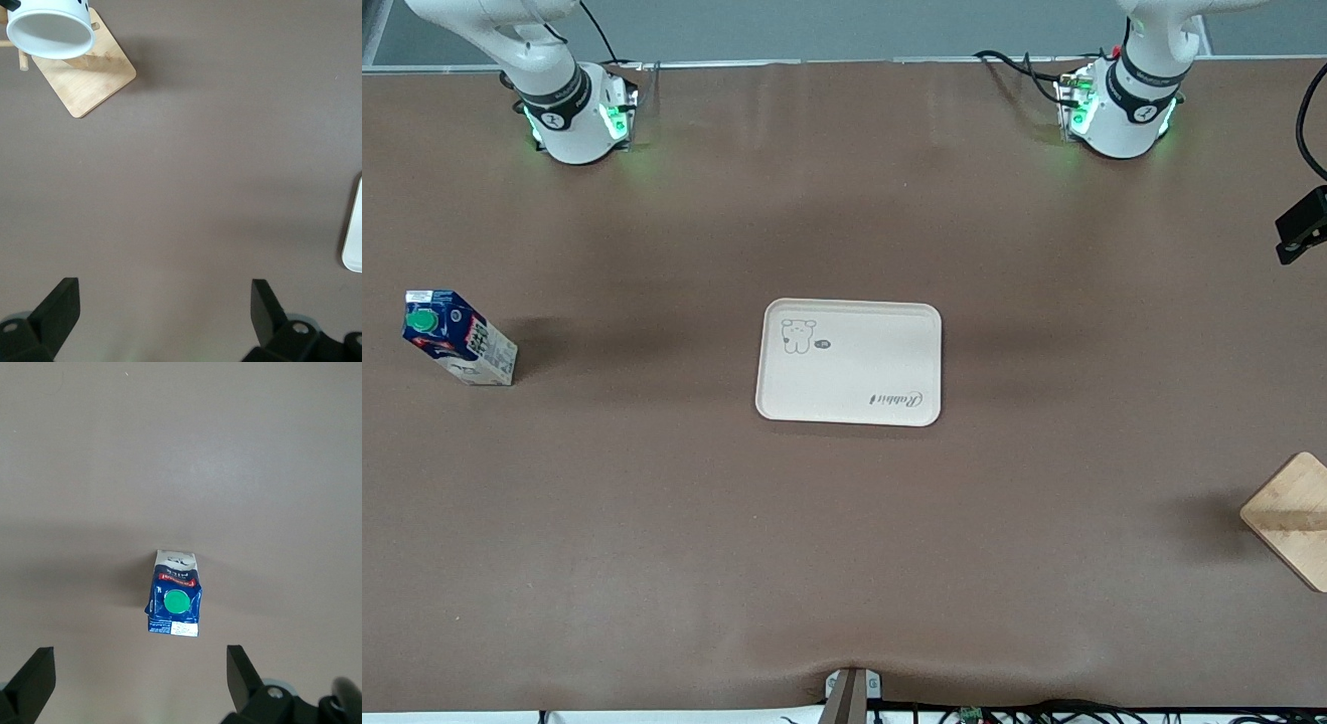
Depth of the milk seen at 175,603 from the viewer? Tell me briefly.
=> Close to 40 cm.
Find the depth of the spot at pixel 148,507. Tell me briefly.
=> About 58 cm from the camera.
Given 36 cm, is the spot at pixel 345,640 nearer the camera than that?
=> no
